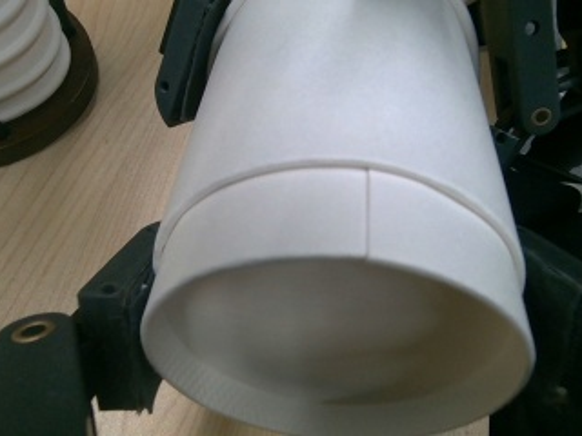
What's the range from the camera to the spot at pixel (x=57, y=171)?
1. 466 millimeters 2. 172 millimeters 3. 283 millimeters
2
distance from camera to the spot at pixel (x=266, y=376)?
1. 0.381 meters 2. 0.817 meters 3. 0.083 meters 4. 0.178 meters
3
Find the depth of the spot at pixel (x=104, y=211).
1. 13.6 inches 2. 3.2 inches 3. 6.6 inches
3
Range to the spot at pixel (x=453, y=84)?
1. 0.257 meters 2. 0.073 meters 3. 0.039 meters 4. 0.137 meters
2
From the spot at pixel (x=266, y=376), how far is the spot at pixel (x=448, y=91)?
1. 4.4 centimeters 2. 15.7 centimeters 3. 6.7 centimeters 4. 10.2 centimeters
3
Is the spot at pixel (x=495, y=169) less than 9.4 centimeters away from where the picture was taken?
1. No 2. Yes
2
